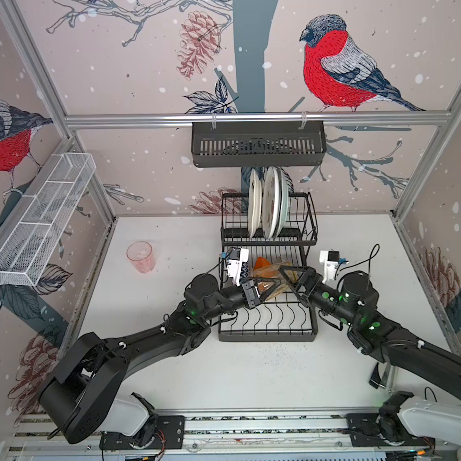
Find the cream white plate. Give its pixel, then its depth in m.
(254, 209), 0.762 m
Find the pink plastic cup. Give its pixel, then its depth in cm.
(142, 259), 99.3 cm
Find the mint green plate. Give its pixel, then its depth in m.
(274, 209), 0.753 m
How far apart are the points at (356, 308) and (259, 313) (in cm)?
36.8
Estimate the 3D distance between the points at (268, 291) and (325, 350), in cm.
31.9
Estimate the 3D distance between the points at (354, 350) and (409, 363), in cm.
35.0
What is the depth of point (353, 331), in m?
0.624
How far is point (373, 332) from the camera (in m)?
0.610
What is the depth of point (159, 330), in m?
0.575
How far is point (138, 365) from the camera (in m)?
0.501
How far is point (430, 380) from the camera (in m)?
0.522
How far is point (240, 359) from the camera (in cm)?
87.3
